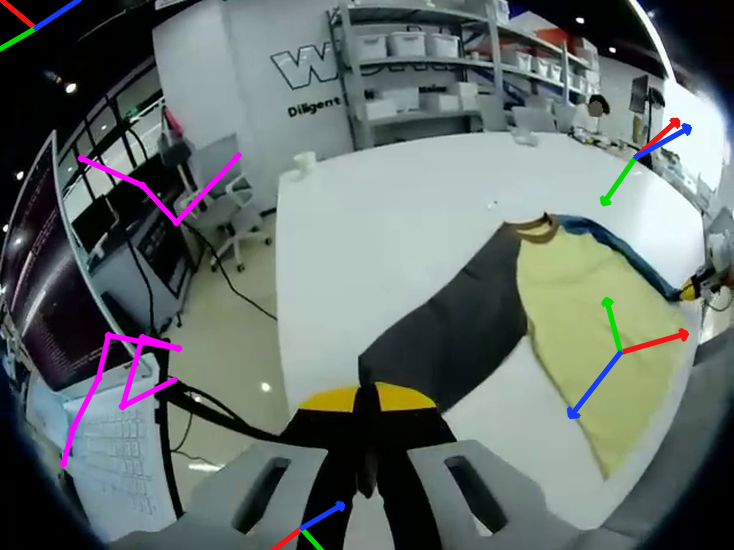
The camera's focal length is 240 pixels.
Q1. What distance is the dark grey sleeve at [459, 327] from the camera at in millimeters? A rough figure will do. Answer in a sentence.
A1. I'd say 278 mm.

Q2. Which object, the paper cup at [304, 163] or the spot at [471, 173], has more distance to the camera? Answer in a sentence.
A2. It's the paper cup at [304, 163].

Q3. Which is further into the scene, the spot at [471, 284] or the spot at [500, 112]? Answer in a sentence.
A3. The spot at [500, 112], it's more distant.

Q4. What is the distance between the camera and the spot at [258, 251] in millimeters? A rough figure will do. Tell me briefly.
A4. Depth: 1867 mm.

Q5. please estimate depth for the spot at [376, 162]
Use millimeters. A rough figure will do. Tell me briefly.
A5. 754 mm, roughly.

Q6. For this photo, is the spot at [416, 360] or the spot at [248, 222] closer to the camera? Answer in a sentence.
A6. The spot at [416, 360] is the nearer one.

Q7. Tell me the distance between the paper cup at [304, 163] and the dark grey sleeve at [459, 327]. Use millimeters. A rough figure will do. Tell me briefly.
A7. About 681 mm, straight-line.

